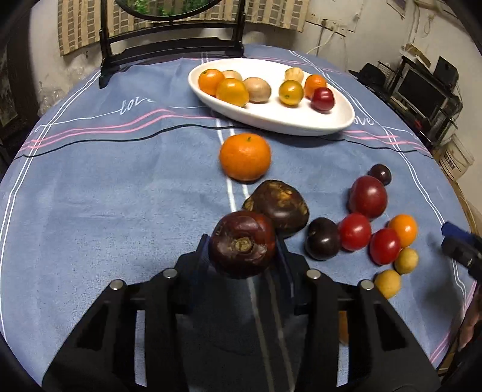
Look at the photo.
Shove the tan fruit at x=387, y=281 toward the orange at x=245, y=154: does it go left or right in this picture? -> left
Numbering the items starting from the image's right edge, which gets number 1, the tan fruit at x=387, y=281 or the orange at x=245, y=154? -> the tan fruit
